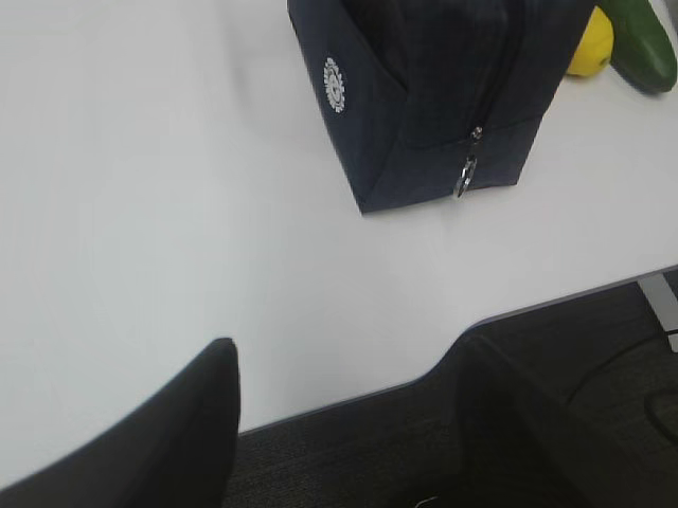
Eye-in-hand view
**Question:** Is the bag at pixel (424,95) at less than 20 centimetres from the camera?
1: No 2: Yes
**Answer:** 1

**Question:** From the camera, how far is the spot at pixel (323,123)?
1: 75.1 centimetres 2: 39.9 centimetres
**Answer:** 2

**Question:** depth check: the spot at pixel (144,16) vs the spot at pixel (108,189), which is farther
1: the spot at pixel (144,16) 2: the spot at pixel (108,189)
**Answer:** 1

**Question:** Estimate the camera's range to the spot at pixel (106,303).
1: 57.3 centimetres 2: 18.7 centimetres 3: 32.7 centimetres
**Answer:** 3

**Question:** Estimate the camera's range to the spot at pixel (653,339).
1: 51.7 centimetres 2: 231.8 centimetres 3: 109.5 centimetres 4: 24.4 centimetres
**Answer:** 3

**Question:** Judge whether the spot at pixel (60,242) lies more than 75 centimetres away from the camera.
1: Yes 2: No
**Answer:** 2

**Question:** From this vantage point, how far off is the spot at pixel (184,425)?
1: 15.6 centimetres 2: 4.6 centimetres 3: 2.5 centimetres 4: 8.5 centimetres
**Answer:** 4

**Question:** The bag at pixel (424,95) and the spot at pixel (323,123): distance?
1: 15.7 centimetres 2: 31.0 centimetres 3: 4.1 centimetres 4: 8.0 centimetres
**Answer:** 1

